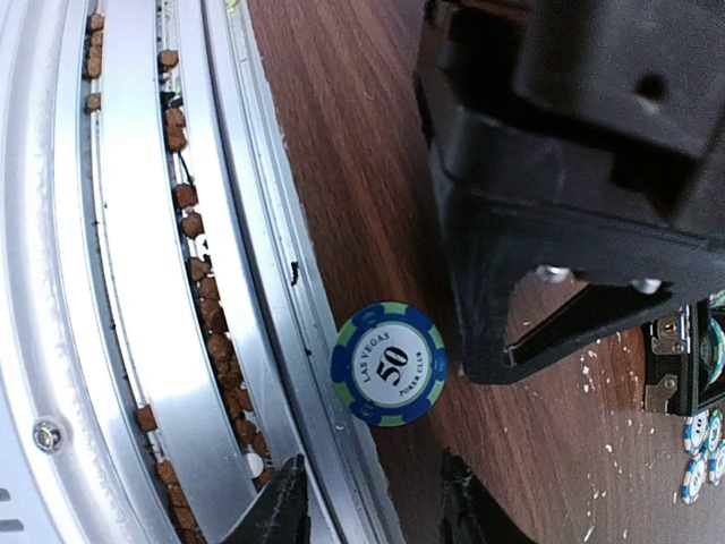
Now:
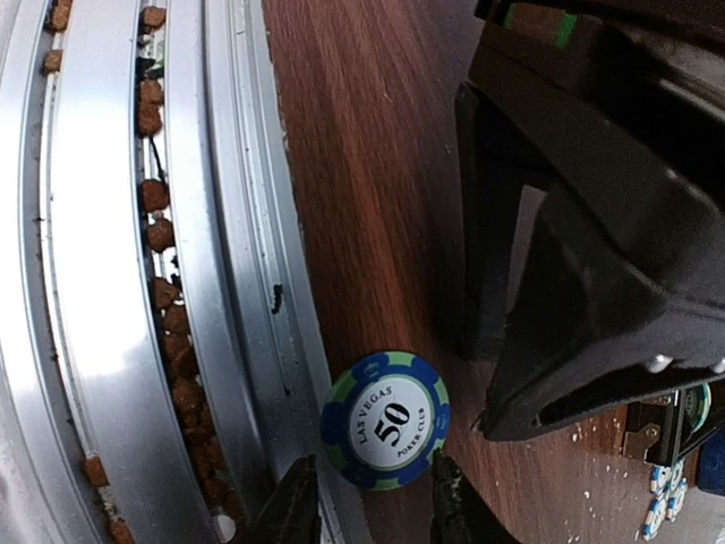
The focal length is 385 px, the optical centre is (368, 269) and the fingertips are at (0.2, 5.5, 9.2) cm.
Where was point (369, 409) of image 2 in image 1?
[370, 352]
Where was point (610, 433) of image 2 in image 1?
[627, 386]
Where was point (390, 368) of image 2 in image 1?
[385, 316]
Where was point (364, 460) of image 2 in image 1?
[368, 397]
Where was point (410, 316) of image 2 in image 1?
[402, 273]
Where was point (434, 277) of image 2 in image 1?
[421, 239]
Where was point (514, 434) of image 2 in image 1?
[495, 374]
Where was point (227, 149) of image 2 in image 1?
[241, 155]
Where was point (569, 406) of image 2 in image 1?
[537, 345]
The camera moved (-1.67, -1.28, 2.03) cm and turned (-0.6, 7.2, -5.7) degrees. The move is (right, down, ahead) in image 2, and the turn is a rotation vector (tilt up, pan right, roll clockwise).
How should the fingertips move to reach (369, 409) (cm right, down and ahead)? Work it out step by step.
In image 1: (370, 352)
Lens distortion: too large to triangulate
Depth by eye ≈ 9.6 cm
Right of the camera ≈ 0.0 cm
Down from the camera ≈ 3.7 cm
From the fingertips = (right, down, depth) - fingertips = (0.0, 3.7, 9.6) - (0.2, 5.5, 9.2) = (-0.2, -1.8, 0.4) cm
Between the fingers? maybe
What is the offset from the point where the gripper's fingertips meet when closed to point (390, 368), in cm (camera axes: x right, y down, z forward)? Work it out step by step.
In image 1: (385, 316)
Lens distortion: small
Without the rotation = (385, 316) rotated by (0.6, -7.2, 5.7) degrees = (332, 311)
Shift in x = 332 - 390 = -58 px
Pixels from centre = 332 - 368 = -36 px
Depth = (focal length * move right - pixels from centre * move ahead) / shift = (385 * (-1.67) - (-36) * 2.03) / (-58) = (-642.95 - (-73.08)) / (-58) = -569.87 / (-58) = 9.8 cm
Right of the camera = (x - centre x) * depth / focal length = (390 - 368) * 9.8 / 385 = 0.6 cm
Down from the camera = (y - centre y) * depth / focal length = (368 - 269) * 9.8 / 385 = 2.5 cm
From the fingertips = (right, down, depth) - fingertips = (0.6, 2.5, 9.8) - (0.2, 5.5, 9.2) = (0.4, -3.0, 0.6) cm
Between the fingers? no
